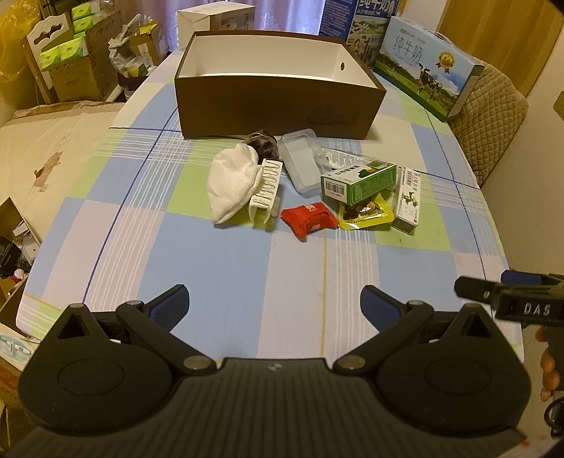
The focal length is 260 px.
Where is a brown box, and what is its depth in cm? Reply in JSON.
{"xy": [238, 81], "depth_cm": 33.8}
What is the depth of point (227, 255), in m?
0.314
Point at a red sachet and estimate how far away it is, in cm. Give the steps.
Pixel: (304, 220)
Edges: (290, 226), (330, 210)
Span in the image = √((330 − 290)² + (226 − 210)²) = 43 px
Physical span ≈ 5.8 cm
Distance = focal length × physical span ÷ span in the image = 260 × 5.8 ÷ 43 = 35.1 cm
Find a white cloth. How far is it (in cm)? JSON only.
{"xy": [235, 172], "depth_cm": 31.6}
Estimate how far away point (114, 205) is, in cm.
33.0
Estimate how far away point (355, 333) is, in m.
0.277
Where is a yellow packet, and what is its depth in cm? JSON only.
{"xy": [371, 212], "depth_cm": 35.4}
